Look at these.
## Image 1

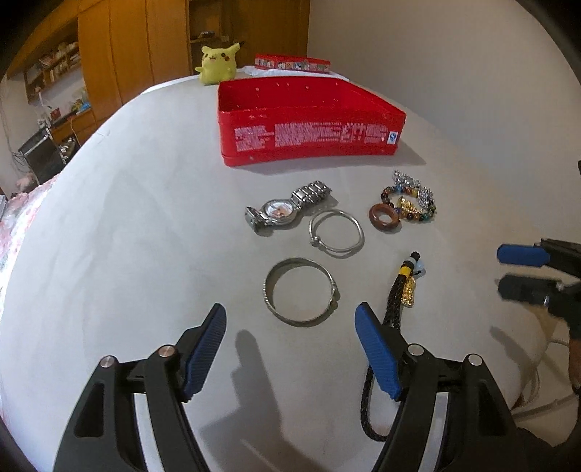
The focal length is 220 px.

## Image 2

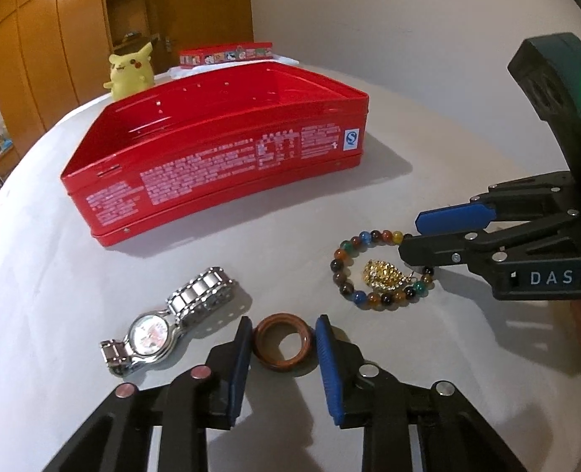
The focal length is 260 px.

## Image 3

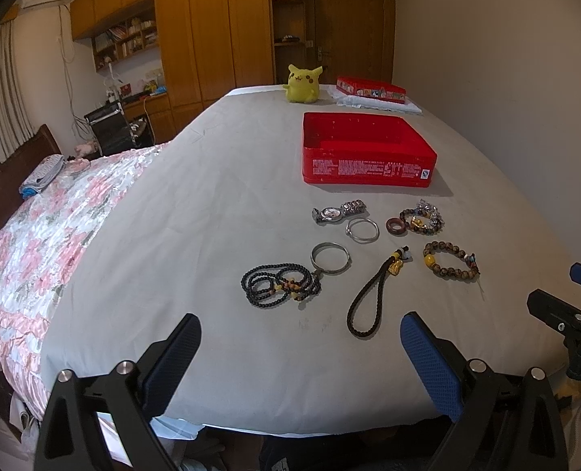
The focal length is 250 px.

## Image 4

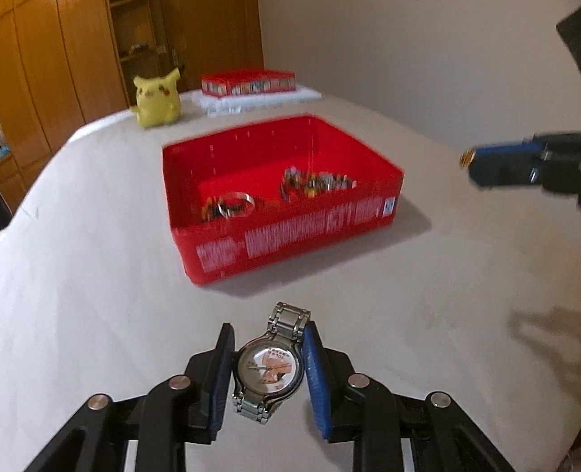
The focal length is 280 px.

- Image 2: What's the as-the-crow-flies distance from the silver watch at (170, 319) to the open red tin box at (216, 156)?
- 10.9 centimetres.
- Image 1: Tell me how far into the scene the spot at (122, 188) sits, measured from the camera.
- 21.8 centimetres.
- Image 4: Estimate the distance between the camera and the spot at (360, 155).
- 35.4 centimetres.
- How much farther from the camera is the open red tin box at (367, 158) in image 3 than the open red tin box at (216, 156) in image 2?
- 23.0 centimetres.
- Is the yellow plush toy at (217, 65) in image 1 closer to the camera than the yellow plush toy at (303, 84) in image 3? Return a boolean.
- True
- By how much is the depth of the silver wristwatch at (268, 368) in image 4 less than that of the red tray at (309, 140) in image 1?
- 13.3 centimetres.
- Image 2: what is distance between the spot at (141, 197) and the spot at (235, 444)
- 16.0 centimetres.
